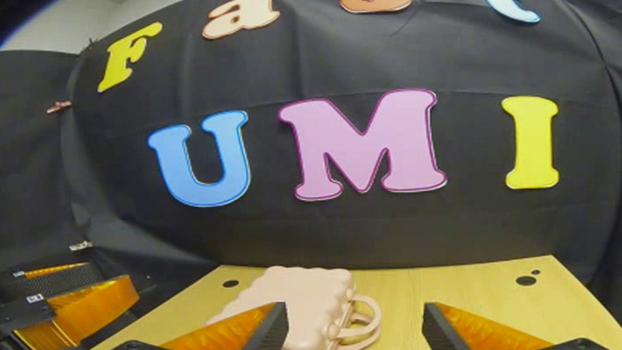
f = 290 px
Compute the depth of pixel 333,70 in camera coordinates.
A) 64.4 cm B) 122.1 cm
A
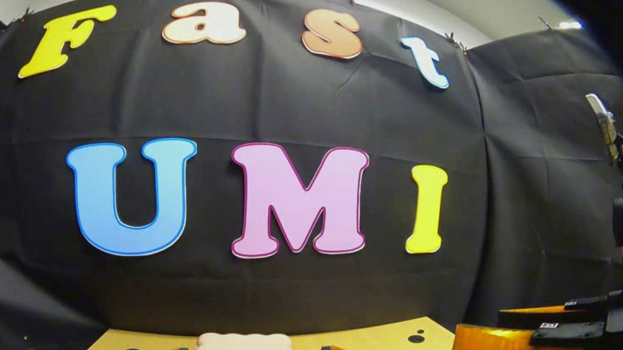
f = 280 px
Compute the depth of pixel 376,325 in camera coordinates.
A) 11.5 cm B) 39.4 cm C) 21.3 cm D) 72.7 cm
D
